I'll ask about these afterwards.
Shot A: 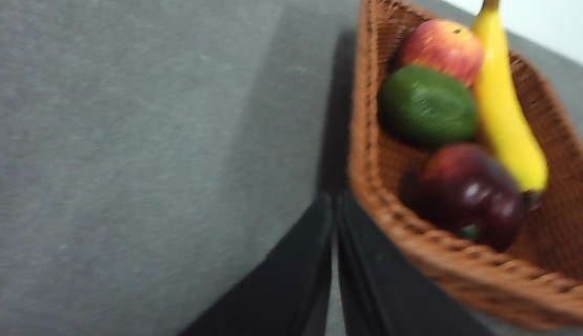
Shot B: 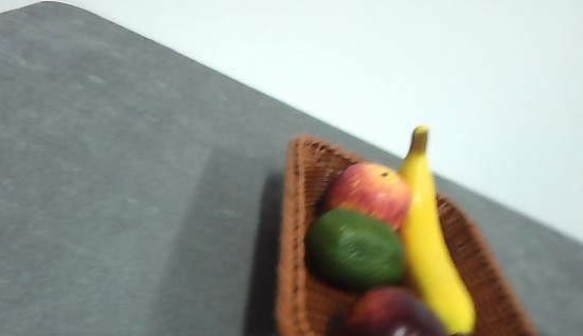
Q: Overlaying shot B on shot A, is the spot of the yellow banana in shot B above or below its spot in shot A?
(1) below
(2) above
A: 1
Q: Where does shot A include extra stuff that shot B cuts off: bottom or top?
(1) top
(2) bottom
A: 2
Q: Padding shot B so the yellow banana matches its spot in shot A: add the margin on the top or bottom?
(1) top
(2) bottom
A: 2
